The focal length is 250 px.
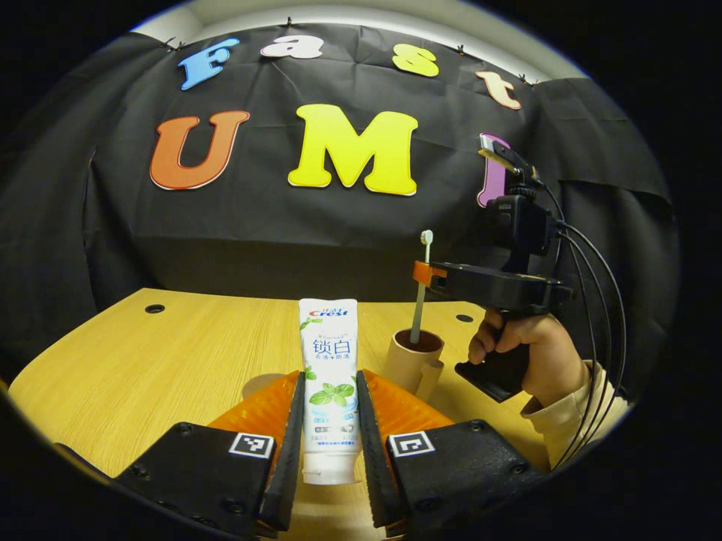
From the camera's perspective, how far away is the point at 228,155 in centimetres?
48.9

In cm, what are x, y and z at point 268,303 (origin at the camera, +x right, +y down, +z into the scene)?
(-23.5, 9.6, 58.0)

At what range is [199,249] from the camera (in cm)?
51.1

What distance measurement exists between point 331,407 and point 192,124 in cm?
78.1

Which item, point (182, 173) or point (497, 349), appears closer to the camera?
point (497, 349)

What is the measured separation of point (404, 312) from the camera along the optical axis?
0.634 metres

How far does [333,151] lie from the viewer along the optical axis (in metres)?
0.549

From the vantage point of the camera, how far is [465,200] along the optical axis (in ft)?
2.142

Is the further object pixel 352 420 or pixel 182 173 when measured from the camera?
pixel 182 173

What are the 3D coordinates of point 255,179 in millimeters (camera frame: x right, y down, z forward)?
(-259, -263, 524)

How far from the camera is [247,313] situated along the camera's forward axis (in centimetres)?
49.9

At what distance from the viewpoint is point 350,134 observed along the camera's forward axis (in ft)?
1.791

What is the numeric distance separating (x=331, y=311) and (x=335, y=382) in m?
0.048

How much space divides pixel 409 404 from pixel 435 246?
24.52 inches

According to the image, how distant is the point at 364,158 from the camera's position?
57.0 centimetres

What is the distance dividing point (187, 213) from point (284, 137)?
0.339 m

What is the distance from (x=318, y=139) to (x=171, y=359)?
64.3cm

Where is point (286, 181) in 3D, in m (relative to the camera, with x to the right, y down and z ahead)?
(-0.180, -0.257, 0.547)

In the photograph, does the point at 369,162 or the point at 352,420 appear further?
the point at 369,162

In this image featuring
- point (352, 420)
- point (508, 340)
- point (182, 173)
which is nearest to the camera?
point (352, 420)

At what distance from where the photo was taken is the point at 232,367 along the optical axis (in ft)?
0.985

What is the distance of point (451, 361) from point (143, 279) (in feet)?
2.718

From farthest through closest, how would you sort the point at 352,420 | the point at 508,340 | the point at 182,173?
the point at 182,173, the point at 508,340, the point at 352,420
